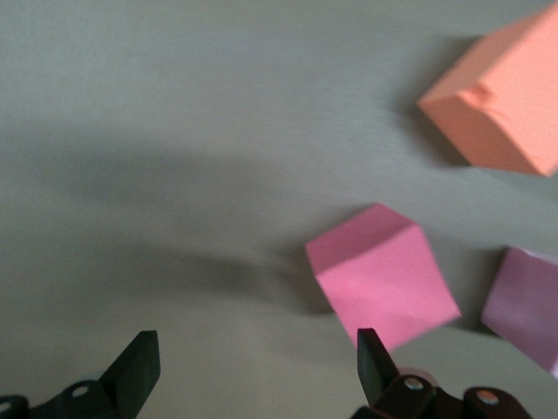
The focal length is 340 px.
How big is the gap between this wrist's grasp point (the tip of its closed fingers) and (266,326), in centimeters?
8.6

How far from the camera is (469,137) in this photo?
0.20m

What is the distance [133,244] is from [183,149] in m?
0.07

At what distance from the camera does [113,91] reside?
21.5cm

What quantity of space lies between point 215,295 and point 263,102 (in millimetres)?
137

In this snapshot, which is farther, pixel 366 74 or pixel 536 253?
pixel 536 253

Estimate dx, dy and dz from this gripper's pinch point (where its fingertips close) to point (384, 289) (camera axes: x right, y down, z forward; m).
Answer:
(0.065, -0.019, 0.011)

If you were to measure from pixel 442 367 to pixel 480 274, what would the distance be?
0.252 ft

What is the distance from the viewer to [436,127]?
22.2cm

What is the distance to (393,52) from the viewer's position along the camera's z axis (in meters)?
0.21

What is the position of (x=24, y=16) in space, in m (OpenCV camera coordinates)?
(-0.158, -0.120, 0.206)

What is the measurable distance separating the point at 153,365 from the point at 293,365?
136 mm

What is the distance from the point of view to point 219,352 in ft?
0.82

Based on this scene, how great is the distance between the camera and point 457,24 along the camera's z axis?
21.1cm

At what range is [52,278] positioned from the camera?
23.8 centimetres

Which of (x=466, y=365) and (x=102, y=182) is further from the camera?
(x=466, y=365)

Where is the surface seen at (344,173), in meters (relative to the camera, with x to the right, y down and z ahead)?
(0.043, -0.025, 0.227)

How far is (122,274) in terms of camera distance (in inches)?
9.36

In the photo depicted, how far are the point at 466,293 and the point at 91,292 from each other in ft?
0.89

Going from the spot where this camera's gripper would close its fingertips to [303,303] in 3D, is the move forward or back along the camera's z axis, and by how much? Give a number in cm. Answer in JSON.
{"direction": "forward", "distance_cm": 7.9}

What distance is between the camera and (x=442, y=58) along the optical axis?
21.5 cm

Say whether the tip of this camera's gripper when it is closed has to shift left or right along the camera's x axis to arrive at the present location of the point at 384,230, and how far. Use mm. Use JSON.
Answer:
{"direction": "right", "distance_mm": 67}

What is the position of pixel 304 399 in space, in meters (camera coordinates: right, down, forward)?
(0.018, 0.144, 0.257)

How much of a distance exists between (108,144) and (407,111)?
0.650 ft
